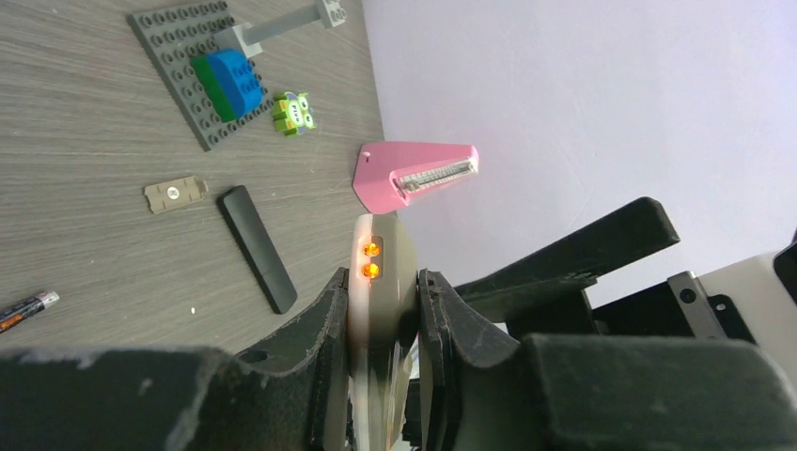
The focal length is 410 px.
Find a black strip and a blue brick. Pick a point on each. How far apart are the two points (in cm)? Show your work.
Black strip: pixel (257, 247), depth ≈ 44.1 cm
Blue brick: pixel (234, 80), depth ≈ 38.9 cm
Difference across the image ≈ 16.4 cm
Depth difference = 44.1 − 38.9 = 5.2 cm
Total distance = √(difference across the image² + depth difference²) = √(16.4² + 5.2²) = 17.2 cm
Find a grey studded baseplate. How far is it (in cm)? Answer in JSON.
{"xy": [164, 46], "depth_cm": 36.7}
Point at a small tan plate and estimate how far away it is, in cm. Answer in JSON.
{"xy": [174, 192], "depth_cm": 36.4}
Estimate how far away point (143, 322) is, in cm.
32.4
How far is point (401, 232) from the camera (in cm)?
13.2
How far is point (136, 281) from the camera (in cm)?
32.5
